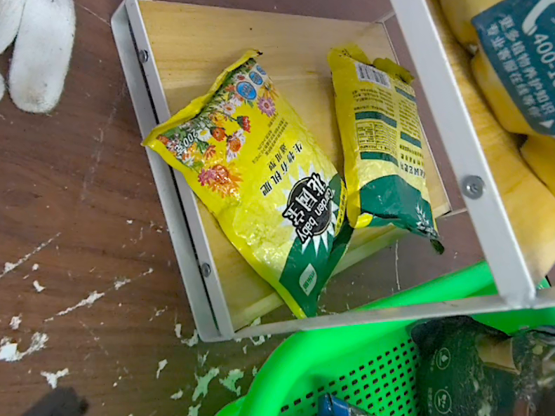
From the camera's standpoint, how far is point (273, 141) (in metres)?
0.295

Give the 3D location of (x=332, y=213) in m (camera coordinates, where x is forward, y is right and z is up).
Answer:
(0.323, 0.038, -0.002)

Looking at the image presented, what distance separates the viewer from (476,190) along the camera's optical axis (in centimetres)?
15.3

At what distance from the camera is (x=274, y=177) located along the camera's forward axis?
0.967ft

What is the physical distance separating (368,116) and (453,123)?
0.707 feet

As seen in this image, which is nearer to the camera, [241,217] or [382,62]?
[241,217]

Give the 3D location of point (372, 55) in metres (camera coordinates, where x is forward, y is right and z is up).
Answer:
(0.450, 0.094, 0.142)

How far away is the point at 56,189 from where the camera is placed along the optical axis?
0.871ft

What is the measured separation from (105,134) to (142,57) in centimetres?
4.9

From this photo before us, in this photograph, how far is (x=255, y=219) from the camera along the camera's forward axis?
0.289 m

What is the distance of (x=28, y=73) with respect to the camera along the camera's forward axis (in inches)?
10.13

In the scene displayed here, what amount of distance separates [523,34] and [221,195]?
18.1cm

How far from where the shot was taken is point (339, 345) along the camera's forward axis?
0.243m

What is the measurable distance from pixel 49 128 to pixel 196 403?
0.557ft

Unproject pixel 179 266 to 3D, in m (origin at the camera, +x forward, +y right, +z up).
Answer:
(0.303, -0.060, -0.032)

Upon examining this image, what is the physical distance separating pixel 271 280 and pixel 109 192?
10.8 cm

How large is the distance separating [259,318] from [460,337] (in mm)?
183

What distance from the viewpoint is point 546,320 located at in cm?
42.9

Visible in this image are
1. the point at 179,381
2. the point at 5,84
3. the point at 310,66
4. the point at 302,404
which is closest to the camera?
the point at 5,84

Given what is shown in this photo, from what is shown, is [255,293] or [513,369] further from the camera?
[513,369]

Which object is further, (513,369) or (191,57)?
(513,369)

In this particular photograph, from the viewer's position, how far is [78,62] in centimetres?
28.8

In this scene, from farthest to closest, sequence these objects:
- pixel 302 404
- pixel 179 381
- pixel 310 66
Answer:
pixel 310 66 > pixel 302 404 > pixel 179 381
